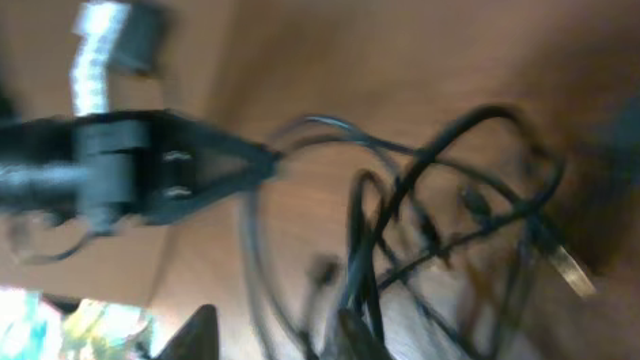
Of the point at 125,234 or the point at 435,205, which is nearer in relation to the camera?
the point at 435,205

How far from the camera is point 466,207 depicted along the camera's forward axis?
288 mm

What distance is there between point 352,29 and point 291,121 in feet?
0.45

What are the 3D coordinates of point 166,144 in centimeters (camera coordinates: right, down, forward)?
(-8.8, -2.0, 24.6)

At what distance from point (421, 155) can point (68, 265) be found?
2.751 ft

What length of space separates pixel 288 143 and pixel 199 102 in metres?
0.51

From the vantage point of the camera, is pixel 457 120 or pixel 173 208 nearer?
pixel 173 208

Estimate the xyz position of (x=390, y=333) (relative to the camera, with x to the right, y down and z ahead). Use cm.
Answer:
(4.8, 10.5, 31.2)

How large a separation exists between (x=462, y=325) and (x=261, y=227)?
319mm

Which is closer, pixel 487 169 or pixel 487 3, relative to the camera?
pixel 487 169

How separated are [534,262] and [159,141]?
21.2 centimetres

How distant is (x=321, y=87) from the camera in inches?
20.30

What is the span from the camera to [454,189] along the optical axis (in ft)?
0.99

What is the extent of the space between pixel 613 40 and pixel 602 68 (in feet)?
0.05

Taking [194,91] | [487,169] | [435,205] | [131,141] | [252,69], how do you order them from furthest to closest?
[194,91], [252,69], [435,205], [487,169], [131,141]

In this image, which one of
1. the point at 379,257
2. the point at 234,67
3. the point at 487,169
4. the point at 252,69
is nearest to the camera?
the point at 487,169

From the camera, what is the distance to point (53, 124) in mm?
245

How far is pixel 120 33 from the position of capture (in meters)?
0.23

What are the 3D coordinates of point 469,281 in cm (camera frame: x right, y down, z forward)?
(8.7, 6.0, 27.1)

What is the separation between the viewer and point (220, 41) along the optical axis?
1.00 meters

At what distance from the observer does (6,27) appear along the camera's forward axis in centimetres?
79.1

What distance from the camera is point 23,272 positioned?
0.84 metres

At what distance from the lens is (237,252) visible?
592 millimetres
